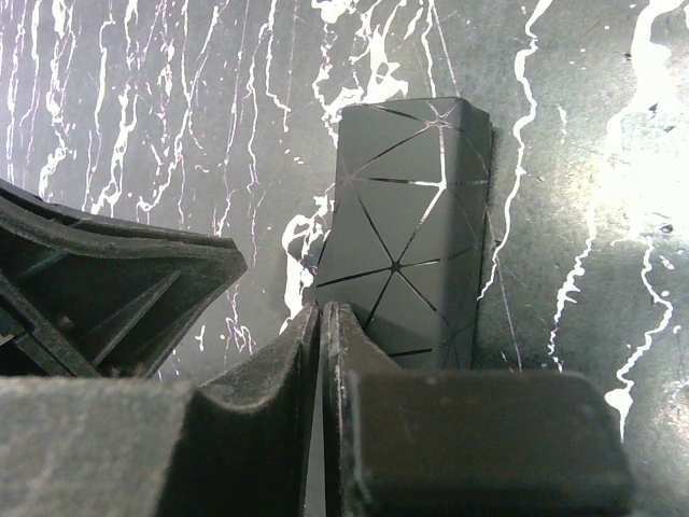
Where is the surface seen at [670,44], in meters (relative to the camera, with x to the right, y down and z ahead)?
(0.098, -0.065, 0.126)

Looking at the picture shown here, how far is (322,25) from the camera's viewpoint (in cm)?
20.1

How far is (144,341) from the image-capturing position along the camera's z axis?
0.170 m

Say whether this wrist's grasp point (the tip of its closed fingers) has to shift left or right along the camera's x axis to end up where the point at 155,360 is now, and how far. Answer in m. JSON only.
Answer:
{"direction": "left", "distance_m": 0.068}

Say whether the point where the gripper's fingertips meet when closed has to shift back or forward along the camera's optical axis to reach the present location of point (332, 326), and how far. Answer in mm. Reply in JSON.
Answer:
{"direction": "back", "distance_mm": 29}

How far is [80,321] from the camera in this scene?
0.474 ft

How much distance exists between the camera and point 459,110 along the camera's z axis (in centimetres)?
13.1

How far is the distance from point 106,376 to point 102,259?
4.5cm

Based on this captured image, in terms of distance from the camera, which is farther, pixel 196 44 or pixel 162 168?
pixel 162 168

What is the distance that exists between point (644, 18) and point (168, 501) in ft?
0.563

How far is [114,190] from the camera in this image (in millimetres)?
316

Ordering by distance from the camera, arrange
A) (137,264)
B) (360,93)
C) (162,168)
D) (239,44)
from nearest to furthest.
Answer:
(137,264)
(360,93)
(239,44)
(162,168)

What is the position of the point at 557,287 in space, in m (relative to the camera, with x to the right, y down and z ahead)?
(0.073, 0.008, 0.145)

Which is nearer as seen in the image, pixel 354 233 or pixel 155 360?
pixel 354 233

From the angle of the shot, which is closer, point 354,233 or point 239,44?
point 354,233

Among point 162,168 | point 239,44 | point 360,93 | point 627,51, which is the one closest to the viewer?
point 627,51

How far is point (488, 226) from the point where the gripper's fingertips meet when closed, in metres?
0.069

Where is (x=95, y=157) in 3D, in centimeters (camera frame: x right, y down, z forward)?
(-19.9, -8.3, 33.4)

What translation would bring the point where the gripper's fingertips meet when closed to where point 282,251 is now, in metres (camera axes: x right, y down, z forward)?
(-0.024, -0.022, 0.069)

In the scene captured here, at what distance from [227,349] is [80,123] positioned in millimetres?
249

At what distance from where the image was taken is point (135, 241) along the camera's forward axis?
15.6 cm

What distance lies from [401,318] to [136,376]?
0.345 feet

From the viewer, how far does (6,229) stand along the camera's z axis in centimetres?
11.7

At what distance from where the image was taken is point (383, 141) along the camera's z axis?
0.462 ft

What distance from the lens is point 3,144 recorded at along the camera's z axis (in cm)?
45.3

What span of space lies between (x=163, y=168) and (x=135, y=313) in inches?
6.00

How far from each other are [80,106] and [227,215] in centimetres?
21.3
